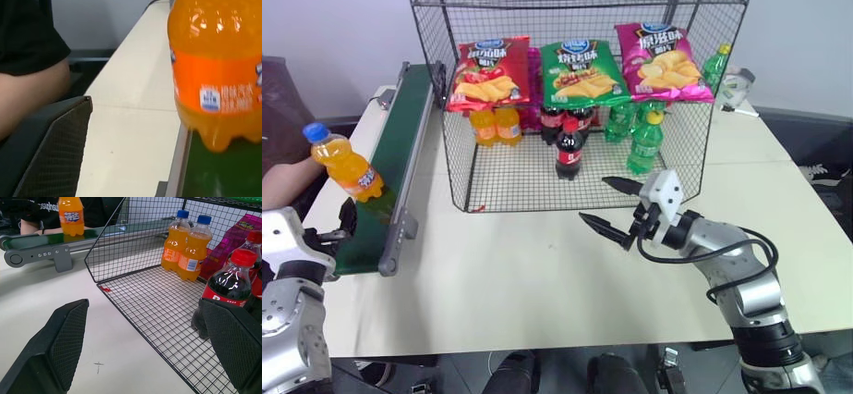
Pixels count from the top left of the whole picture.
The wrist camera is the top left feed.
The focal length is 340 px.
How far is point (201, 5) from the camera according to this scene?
0.155 metres

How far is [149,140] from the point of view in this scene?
0.345 meters

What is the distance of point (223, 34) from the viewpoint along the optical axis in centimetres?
15.6

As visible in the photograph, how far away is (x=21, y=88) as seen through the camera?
0.477 meters

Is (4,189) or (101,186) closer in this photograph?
(4,189)

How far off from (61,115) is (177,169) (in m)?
0.120

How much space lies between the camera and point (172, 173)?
18.9cm

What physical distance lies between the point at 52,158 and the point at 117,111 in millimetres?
327

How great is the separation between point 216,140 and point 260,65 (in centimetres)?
5.0

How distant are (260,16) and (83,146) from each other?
4.30 inches

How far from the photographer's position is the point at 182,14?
0.554 feet

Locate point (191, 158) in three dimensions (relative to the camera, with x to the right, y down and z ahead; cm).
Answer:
(3.5, 3.4, 19.2)

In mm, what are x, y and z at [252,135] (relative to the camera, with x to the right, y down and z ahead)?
(69, 21, 183)

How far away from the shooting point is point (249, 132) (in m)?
0.181

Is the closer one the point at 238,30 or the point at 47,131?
the point at 47,131

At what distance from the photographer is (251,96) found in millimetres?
168

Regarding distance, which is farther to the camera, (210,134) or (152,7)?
(152,7)

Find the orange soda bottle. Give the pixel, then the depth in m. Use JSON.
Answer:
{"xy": [225, 18], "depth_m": 0.151}
